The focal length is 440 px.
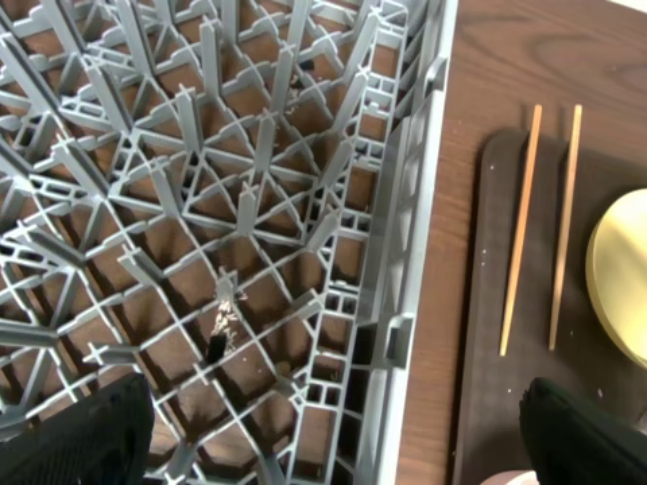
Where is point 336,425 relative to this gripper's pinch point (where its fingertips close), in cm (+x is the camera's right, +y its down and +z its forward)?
(0.7, 9.6, 21.6)

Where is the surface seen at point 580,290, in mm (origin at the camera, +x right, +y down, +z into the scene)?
(237, 44, 393)

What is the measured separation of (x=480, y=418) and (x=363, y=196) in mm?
204

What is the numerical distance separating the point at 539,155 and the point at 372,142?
0.575ft

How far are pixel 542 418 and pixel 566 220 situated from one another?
371mm

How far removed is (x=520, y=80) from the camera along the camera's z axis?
44.6 centimetres

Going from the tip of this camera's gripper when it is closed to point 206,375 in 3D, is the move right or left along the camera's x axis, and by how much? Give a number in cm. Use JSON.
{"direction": "left", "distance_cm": 8.4}

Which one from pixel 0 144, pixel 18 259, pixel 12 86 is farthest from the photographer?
pixel 12 86

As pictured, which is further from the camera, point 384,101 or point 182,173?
point 384,101

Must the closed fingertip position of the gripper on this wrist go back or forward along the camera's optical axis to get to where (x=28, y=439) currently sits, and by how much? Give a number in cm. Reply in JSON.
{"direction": "back", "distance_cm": 3.0}

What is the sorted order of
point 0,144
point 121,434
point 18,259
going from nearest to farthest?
point 121,434, point 0,144, point 18,259

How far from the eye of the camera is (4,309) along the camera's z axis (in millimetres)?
297

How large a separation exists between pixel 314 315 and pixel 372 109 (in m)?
0.185

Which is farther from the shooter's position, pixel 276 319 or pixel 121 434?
pixel 276 319

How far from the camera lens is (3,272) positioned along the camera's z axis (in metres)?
0.295

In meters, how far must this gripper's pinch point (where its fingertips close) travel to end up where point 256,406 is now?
0.229

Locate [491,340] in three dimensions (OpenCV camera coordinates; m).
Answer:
(0.142, 0.083, 0.364)

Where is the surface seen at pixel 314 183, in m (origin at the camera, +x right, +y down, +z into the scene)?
(-0.007, -0.047, 0.352)

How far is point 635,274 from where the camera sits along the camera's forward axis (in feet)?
1.335

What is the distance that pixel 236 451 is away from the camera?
0.303 meters

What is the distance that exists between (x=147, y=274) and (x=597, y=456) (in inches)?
10.53

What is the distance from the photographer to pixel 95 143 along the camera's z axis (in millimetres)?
330

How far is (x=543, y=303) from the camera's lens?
0.383m

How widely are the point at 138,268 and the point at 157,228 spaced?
7.1cm

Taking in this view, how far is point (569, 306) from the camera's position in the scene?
387 mm

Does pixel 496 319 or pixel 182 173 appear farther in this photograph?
pixel 496 319

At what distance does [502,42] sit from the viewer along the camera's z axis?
0.454 metres
